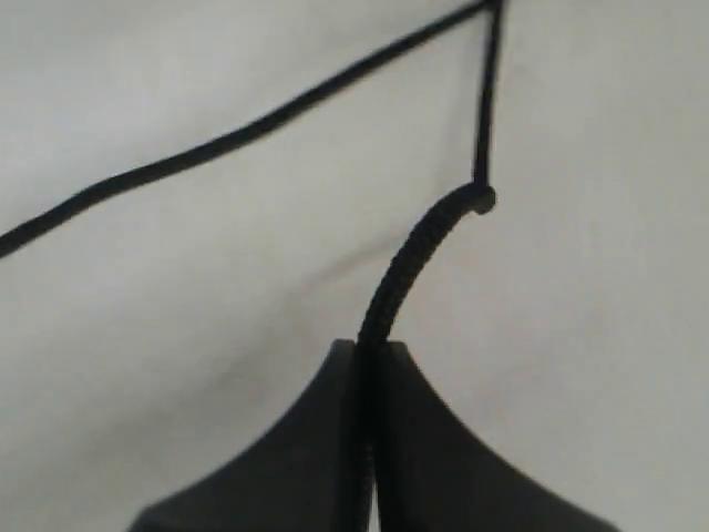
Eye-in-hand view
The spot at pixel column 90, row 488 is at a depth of 0.209 meters.
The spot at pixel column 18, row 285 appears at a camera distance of 0.198 meters.
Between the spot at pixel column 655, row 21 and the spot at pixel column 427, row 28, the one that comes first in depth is the spot at pixel column 427, row 28.
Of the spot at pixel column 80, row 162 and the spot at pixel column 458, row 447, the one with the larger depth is the spot at pixel column 80, row 162.
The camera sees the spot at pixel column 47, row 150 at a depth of 0.198 meters.
